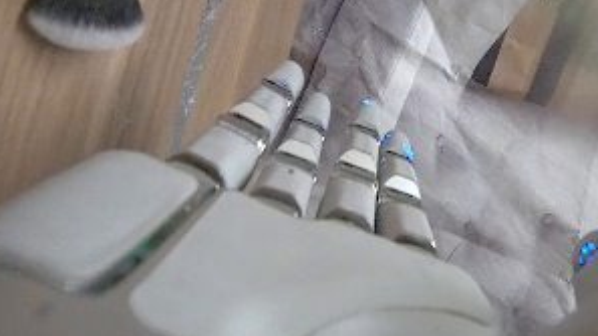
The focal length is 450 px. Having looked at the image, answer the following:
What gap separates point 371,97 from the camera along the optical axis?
0.524 meters

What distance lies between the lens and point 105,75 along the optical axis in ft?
0.661

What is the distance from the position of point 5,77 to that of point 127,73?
0.220 feet

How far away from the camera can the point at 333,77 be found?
529 mm

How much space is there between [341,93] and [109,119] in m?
0.346

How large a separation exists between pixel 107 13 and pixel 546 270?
538 millimetres

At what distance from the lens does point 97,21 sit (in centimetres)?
15.4

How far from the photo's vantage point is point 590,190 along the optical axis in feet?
1.677

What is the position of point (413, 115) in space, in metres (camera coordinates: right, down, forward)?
(0.140, -0.059, 0.521)

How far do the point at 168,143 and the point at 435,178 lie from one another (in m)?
0.337

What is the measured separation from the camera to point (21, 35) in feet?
0.503

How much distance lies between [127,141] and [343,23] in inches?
13.94

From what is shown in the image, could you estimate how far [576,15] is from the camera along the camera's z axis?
46.0 centimetres

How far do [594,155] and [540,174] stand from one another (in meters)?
0.078

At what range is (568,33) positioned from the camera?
46.9 cm

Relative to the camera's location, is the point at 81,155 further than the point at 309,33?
No

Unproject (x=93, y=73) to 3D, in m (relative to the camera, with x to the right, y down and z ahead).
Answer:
(-0.079, -0.036, 0.194)

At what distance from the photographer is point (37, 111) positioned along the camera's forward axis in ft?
0.561

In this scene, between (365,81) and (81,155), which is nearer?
(81,155)

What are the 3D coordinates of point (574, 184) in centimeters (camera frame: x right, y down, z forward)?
(34.5, 2.0, 51.2)
